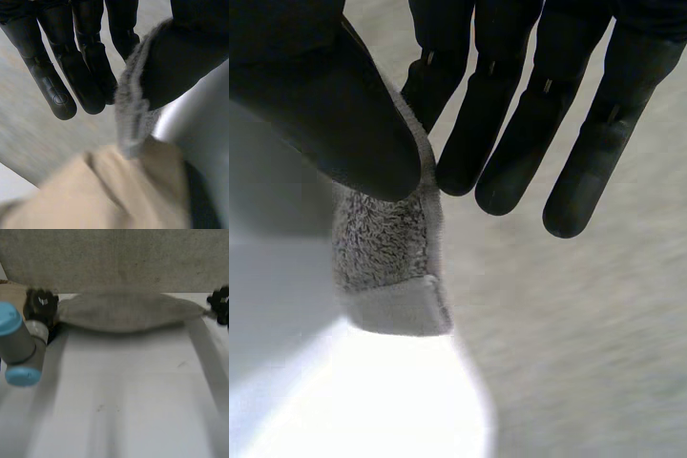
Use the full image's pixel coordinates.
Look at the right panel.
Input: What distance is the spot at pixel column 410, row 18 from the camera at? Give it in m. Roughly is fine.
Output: 0.56
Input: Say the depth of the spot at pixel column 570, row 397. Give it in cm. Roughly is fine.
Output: 57
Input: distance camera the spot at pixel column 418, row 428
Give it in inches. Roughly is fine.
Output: 15
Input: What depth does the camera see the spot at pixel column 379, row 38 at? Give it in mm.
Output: 568
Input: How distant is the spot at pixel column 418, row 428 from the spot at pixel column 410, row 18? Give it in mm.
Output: 547
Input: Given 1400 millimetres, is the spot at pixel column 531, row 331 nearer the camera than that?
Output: yes
